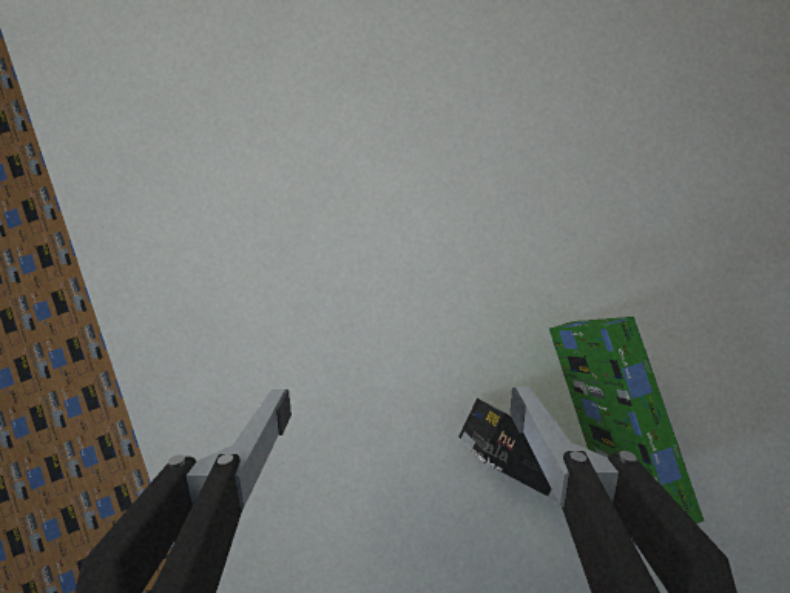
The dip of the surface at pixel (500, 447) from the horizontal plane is 0°.
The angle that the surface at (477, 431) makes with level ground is 90°.
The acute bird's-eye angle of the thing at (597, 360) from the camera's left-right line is 74°.
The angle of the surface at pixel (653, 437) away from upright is 90°.
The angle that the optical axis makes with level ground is 83°.
